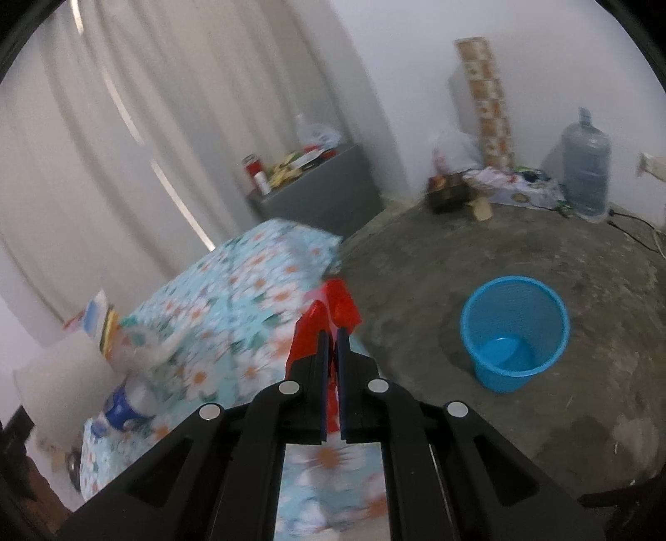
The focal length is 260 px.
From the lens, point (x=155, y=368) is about 288 millimetres away.
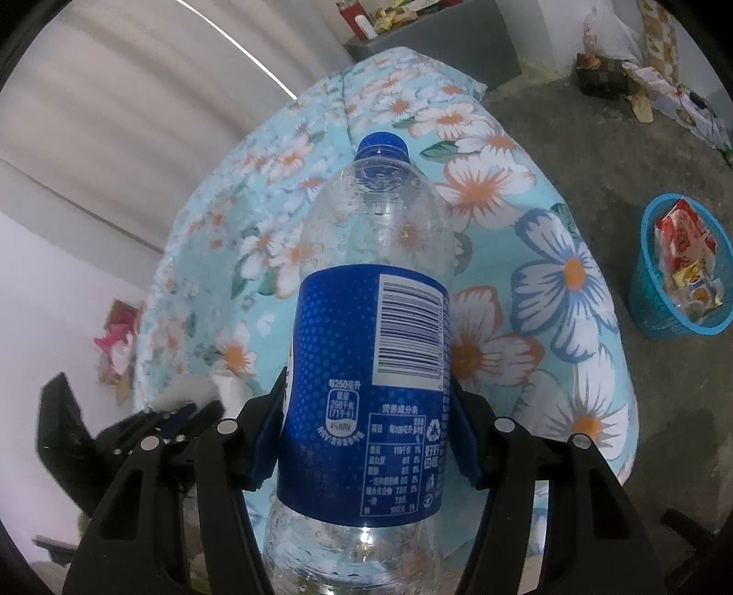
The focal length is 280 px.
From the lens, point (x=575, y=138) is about 558 millimetres away.
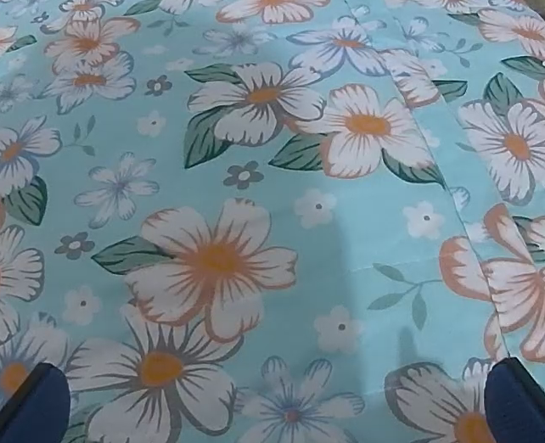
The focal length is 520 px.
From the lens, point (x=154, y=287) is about 214 millimetres away.
